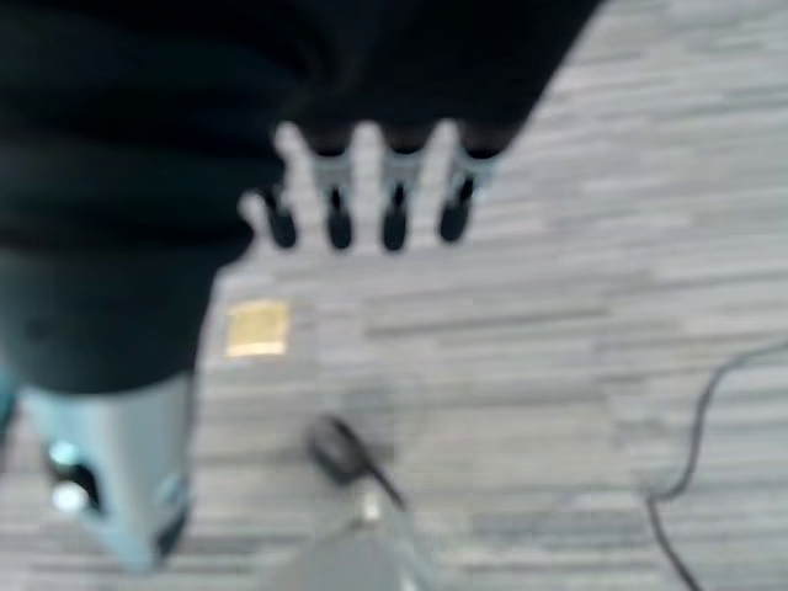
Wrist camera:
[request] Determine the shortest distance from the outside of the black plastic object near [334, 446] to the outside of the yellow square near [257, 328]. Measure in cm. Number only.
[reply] 12.1
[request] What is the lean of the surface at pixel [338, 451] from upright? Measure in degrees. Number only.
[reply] 88
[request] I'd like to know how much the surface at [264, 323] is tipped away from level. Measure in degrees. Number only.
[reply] 1
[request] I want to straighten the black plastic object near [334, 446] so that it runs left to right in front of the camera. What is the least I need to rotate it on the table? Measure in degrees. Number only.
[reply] 42
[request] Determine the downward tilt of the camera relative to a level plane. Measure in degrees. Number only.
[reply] 63
